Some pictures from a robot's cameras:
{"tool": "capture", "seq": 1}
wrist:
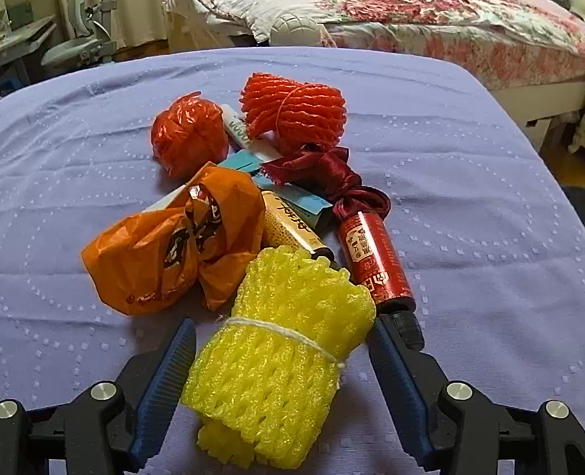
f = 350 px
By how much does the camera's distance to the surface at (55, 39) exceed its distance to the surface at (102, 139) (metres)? By about 1.626 m.
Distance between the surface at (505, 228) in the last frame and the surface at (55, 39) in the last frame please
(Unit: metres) roughly 2.959 m
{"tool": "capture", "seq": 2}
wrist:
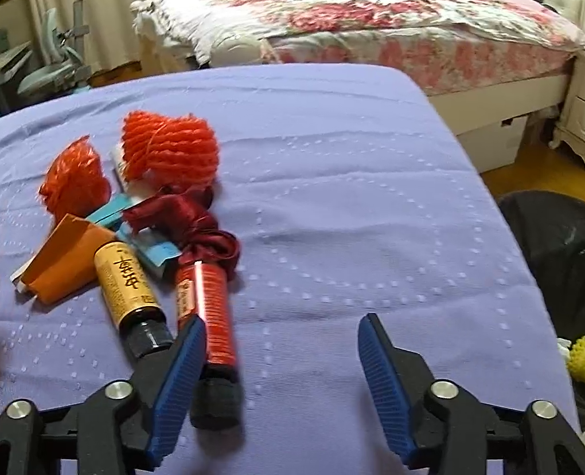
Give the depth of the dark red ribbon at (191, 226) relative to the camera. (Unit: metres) The depth is 0.172 m.
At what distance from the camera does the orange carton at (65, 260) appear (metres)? Depth: 0.164 m.
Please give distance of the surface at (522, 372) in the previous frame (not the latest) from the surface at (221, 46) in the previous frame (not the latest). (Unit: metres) Somewhere around 1.024 m.
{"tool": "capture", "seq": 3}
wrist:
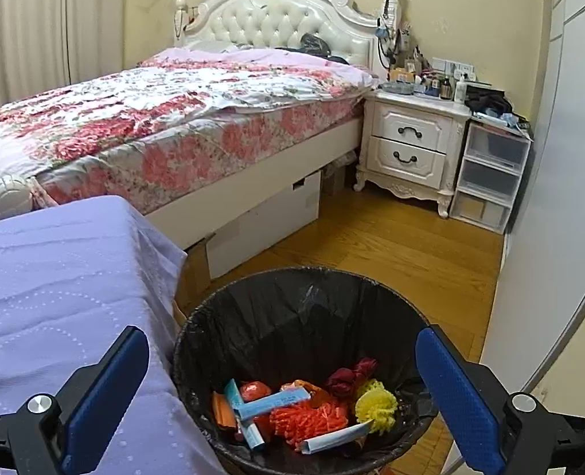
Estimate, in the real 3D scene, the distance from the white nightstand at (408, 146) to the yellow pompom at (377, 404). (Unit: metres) My estimate is 1.522 m.
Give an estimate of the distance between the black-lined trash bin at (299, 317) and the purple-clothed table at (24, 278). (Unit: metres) Roughly 0.318 m in a straight line.
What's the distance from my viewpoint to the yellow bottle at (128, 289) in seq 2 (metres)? Depth: 0.145 m.
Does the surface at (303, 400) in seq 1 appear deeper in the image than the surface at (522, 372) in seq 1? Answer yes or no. no
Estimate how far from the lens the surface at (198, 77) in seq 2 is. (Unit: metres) 0.389 m, roughly.
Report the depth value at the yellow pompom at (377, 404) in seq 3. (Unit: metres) It's about 0.354 m away.
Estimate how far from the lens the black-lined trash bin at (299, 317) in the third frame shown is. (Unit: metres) Estimated at 0.420 m.
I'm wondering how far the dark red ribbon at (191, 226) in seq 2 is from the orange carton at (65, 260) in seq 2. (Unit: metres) Looks like 0.076 m.
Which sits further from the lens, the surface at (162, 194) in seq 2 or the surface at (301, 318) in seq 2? The surface at (162, 194) in seq 2, it's more distant.
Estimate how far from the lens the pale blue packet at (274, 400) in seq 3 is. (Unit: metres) It's roughly 0.354 m from the lens.
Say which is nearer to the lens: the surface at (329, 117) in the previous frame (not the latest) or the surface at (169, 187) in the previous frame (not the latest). The nearer one is the surface at (169, 187) in the previous frame (not the latest).
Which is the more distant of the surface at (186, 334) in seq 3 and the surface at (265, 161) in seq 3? The surface at (265, 161) in seq 3, I'd say.
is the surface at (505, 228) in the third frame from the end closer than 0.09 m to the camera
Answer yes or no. no
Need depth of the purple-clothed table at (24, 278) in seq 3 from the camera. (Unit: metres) Close to 0.286 m.
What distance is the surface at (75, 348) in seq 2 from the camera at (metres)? The depth is 0.145 m.
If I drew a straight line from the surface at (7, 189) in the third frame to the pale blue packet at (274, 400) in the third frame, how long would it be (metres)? roughly 0.567 m
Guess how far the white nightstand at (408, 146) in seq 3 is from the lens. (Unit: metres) Looks like 1.651 m.
